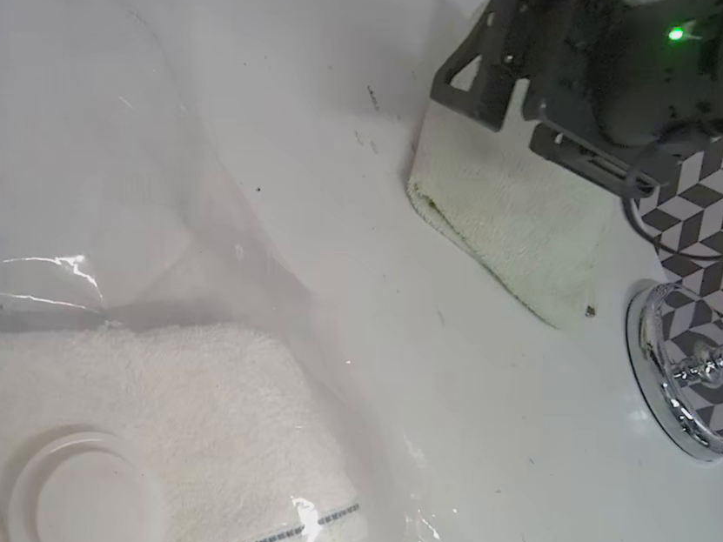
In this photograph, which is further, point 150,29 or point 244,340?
point 150,29

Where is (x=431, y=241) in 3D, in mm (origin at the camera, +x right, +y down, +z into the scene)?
(44, -15, 445)

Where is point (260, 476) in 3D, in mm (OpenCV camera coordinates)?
(-40, 78, 226)

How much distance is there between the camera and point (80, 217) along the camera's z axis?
0.270 m

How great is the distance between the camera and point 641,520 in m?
0.457

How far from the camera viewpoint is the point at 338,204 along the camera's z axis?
1.308 ft

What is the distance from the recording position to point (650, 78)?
0.314 m

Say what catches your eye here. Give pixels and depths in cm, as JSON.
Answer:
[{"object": "looped white terry towel", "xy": [214, 394], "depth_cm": 23.3}]

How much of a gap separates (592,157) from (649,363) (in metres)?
0.238

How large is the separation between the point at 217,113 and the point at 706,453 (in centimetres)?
46.0

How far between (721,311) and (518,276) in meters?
0.286

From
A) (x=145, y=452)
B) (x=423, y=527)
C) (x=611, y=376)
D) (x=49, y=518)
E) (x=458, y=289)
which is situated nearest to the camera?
(x=49, y=518)

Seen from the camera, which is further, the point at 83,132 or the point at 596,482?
the point at 596,482

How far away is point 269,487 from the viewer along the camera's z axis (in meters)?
0.226

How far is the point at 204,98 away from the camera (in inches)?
14.40

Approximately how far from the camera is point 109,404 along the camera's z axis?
0.200 metres

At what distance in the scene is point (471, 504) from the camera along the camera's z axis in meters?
0.356

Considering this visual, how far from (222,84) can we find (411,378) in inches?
8.13
